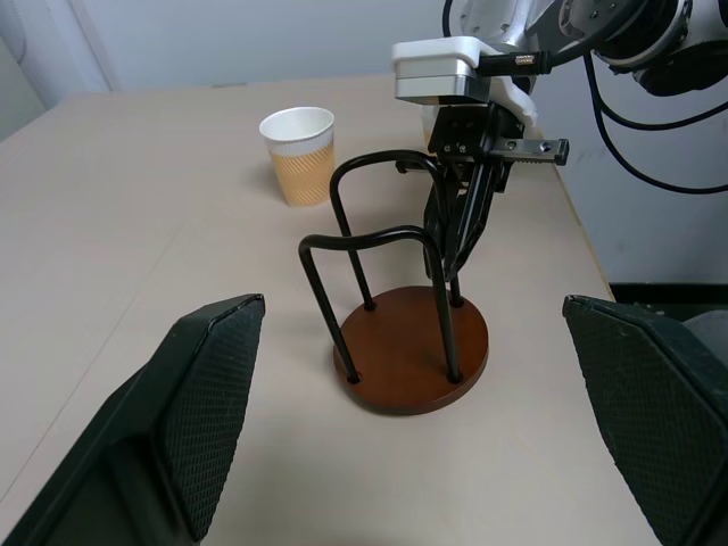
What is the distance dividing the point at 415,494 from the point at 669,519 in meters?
0.197

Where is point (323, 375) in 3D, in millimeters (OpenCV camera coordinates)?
(-27, 68, 300)

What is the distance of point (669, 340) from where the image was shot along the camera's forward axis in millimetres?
70

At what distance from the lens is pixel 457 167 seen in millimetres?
282

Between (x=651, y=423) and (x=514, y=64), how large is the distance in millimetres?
183

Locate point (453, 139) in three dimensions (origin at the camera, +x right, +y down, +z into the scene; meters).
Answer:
(0.054, -0.082, 0.270)

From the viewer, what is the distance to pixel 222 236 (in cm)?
43.0

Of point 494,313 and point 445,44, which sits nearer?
point 445,44

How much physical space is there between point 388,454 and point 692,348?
0.218m

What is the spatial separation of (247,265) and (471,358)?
0.694ft

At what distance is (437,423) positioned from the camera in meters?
0.272

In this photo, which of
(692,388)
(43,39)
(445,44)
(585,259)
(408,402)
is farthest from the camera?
(43,39)

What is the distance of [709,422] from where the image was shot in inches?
2.39

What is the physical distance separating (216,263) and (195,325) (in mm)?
341

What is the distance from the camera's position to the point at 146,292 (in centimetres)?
38.3

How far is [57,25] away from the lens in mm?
799

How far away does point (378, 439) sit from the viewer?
0.268 m

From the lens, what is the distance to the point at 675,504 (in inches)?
2.62

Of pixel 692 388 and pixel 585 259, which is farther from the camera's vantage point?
pixel 585 259

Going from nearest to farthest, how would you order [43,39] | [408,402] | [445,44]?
[445,44] < [408,402] < [43,39]

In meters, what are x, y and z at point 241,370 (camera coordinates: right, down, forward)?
(-0.024, 0.019, 0.087)

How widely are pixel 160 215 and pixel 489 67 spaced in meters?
0.377

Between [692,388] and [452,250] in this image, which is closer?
[692,388]
